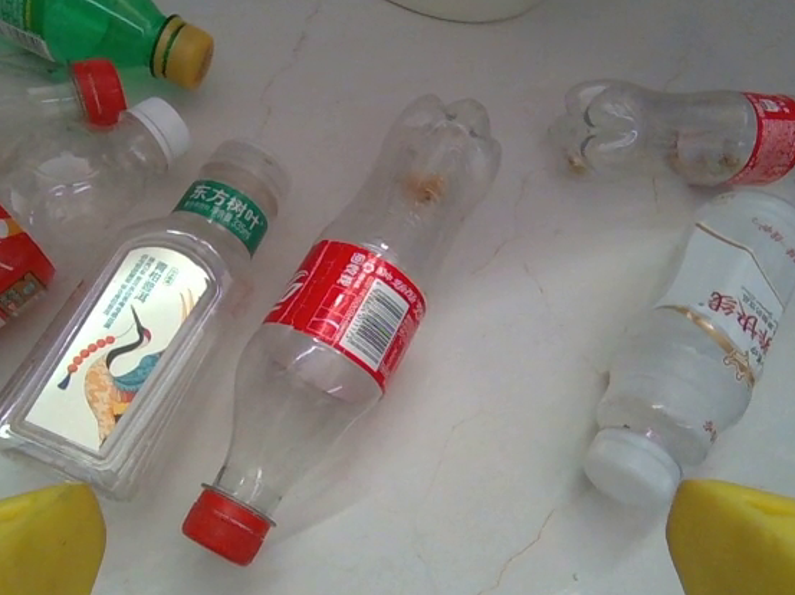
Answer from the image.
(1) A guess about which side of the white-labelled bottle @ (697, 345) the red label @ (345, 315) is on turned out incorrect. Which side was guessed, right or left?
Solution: Right.
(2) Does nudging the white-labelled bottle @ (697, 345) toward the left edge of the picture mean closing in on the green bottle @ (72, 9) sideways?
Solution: Yes.
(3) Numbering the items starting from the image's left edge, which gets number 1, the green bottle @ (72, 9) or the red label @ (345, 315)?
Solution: The green bottle.
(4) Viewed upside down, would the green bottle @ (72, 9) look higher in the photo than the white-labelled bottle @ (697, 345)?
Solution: No.
